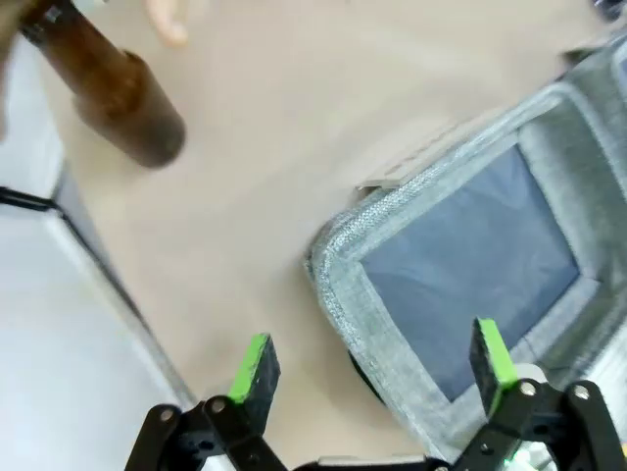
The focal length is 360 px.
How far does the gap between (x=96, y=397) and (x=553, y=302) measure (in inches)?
39.47

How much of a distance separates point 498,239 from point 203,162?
27.5 cm

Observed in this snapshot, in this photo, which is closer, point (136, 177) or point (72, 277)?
point (136, 177)

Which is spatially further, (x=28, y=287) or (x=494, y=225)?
(x=28, y=287)

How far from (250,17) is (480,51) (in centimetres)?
24.6

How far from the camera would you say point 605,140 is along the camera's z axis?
0.26 meters

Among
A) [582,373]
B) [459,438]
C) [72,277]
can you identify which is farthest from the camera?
[72,277]

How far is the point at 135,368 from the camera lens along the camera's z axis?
3.130 ft

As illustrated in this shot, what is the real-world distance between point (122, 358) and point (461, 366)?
0.99 m

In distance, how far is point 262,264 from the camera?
0.29 metres

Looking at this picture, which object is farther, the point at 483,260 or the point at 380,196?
the point at 483,260

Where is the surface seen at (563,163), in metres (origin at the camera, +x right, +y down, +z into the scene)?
(0.255, -0.079, 0.294)

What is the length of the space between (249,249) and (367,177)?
0.12m

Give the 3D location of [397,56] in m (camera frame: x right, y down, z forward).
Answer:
(0.082, -0.180, 0.310)

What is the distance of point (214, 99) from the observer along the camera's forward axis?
294 mm

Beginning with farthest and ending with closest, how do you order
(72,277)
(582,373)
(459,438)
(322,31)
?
1. (72,277)
2. (322,31)
3. (459,438)
4. (582,373)

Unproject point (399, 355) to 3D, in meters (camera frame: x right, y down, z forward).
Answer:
(0.072, 0.097, 0.283)

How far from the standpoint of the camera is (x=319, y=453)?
0.28m

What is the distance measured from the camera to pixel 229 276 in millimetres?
287

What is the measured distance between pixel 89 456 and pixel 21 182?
35.18 inches

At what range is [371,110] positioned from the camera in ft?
1.00

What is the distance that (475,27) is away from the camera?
32.1cm

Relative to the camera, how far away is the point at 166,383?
1.03 meters
